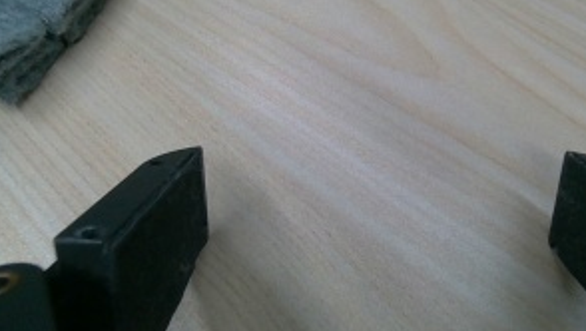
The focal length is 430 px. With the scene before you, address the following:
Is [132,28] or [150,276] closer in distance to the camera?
[150,276]

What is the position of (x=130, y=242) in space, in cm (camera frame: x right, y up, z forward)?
(-2.2, -1.1, 6.4)

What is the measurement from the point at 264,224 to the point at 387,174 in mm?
33

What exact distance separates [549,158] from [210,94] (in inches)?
3.68

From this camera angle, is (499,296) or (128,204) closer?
(128,204)

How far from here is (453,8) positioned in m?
0.130

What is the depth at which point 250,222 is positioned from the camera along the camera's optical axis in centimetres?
10.8

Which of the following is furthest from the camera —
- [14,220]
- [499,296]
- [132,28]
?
[132,28]

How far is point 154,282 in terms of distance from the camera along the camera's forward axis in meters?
0.071

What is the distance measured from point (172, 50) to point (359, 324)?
94mm

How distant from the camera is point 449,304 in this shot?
0.310 ft

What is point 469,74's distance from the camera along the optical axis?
0.392 feet

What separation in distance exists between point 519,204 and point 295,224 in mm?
55

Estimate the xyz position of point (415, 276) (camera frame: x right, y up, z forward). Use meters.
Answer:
(0.028, -0.025, 0.098)

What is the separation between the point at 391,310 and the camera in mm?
95

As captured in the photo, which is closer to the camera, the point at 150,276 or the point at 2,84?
the point at 150,276

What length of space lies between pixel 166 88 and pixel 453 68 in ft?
0.273

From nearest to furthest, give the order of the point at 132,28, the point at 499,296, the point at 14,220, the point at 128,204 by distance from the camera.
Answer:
the point at 128,204 < the point at 499,296 < the point at 14,220 < the point at 132,28

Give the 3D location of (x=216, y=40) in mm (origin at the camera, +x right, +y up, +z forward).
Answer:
(-23, 38, 133)

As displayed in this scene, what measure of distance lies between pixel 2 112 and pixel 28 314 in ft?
0.314

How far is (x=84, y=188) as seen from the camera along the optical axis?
0.116m

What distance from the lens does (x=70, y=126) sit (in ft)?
0.409

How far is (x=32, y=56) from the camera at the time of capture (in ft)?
0.428
